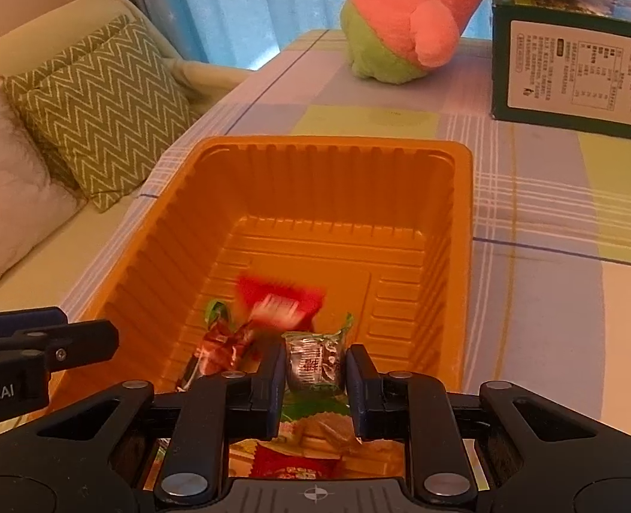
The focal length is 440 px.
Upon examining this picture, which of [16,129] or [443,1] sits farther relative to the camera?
[16,129]

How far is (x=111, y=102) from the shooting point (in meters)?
0.962

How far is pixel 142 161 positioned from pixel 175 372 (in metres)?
0.877

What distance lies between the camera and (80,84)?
0.915m

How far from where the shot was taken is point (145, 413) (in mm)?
82

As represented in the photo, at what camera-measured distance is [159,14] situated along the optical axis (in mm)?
1189

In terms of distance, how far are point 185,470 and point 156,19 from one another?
1464 mm

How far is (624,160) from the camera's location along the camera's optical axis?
13.97 inches

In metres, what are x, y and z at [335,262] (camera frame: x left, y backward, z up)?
(-0.015, -0.331, -0.004)

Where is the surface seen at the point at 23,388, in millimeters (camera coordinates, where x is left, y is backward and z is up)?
(92, -116, -42)

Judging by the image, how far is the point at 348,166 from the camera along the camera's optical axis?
0.327 m

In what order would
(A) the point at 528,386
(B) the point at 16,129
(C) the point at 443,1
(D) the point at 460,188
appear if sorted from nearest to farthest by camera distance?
(A) the point at 528,386 < (D) the point at 460,188 < (C) the point at 443,1 < (B) the point at 16,129

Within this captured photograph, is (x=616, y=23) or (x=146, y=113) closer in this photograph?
(x=616, y=23)

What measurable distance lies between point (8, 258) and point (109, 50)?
0.569 metres

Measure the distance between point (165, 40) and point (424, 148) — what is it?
1.225 metres

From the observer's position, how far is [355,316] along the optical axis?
29.3 centimetres

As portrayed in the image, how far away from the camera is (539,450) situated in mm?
62

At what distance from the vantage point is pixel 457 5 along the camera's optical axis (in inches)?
17.41

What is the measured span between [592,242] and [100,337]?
33.4cm

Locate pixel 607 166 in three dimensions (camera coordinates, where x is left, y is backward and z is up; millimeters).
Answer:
(-275, -353, 84)

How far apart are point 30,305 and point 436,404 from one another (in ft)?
3.230

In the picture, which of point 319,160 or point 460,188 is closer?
point 460,188

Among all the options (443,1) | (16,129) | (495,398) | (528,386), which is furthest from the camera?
(16,129)
